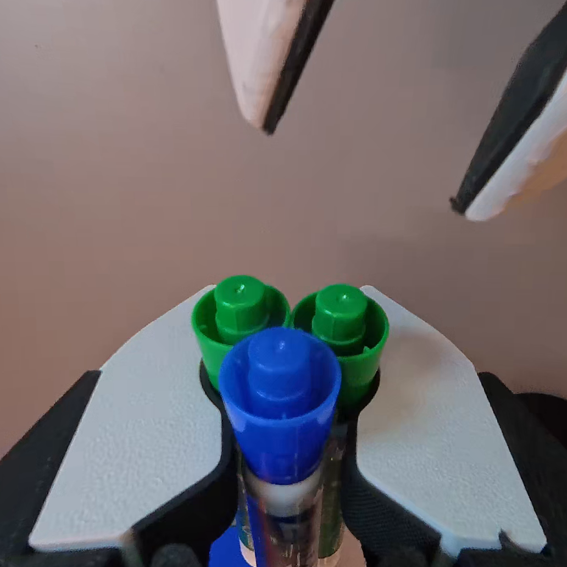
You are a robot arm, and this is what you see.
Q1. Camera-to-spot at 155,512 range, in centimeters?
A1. 6.3 cm

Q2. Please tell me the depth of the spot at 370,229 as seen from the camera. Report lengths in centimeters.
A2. 23.7 cm

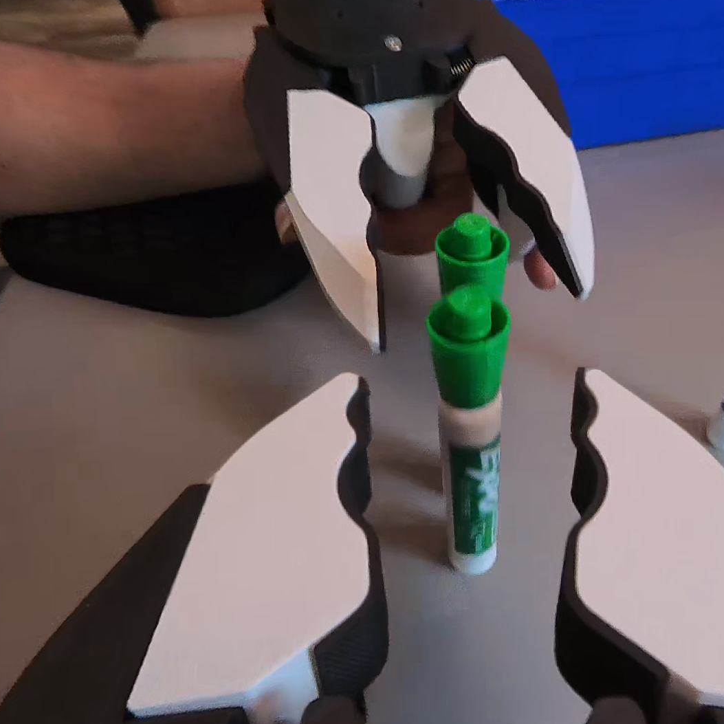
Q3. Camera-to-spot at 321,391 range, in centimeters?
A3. 12.1 cm

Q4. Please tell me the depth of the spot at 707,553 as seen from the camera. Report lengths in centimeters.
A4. 6.8 cm

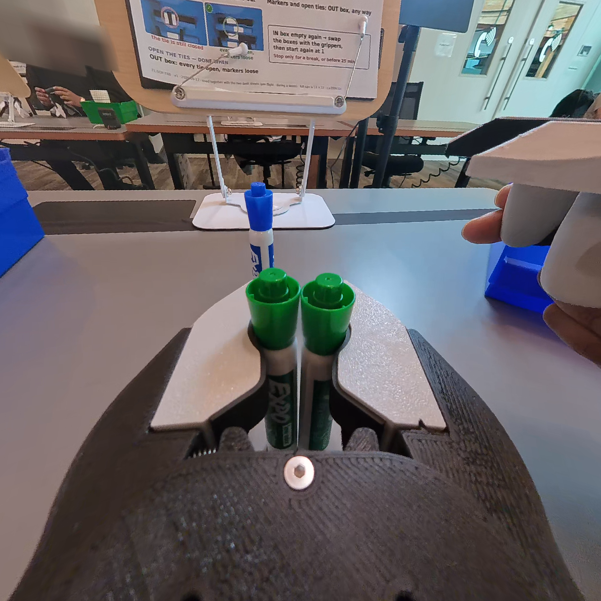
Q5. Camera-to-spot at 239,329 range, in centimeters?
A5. 9.2 cm

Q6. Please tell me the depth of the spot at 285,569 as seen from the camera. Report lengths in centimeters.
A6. 3.9 cm

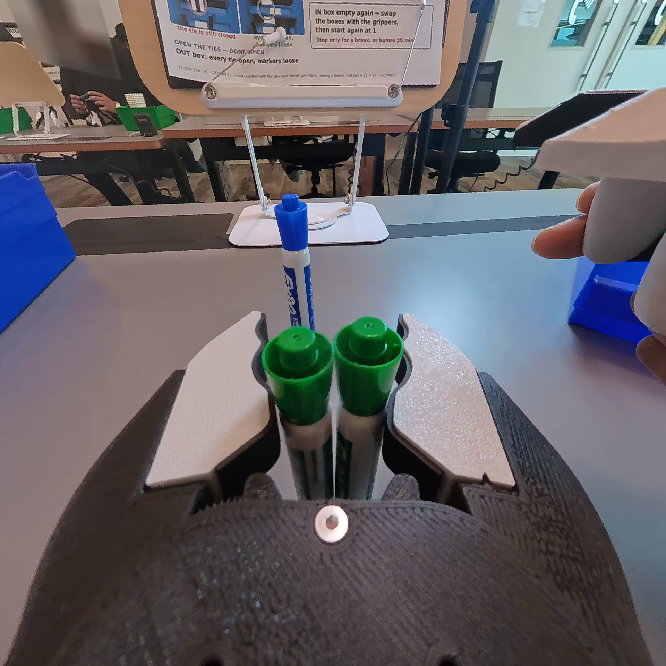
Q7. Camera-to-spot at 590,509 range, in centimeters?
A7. 5.6 cm

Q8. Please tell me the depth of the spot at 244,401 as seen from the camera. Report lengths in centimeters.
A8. 7.9 cm

